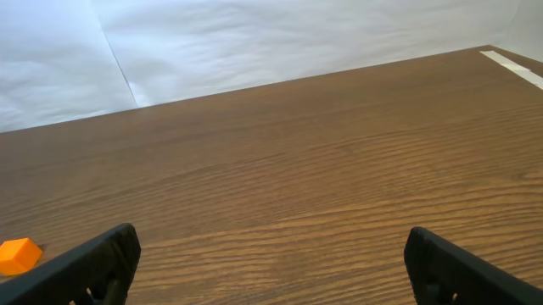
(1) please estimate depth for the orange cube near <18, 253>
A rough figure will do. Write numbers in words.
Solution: twenty-nine centimetres
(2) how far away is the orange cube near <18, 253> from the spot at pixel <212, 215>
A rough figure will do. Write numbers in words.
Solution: twenty centimetres
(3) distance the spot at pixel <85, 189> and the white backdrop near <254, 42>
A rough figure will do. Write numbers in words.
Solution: forty centimetres
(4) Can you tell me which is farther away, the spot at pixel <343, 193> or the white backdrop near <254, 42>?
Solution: the white backdrop near <254, 42>
